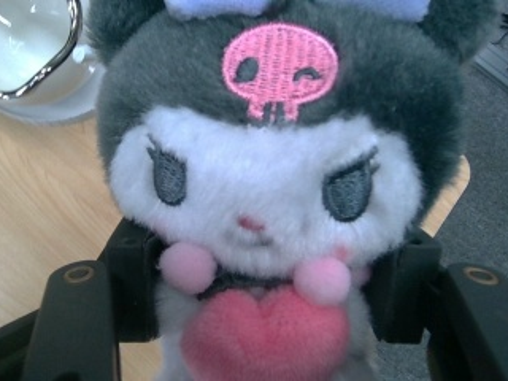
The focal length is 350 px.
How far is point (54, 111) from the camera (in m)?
0.308
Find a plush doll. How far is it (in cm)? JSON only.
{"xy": [280, 107], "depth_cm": 6.2}
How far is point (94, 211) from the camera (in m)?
0.311
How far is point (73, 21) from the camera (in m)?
0.245
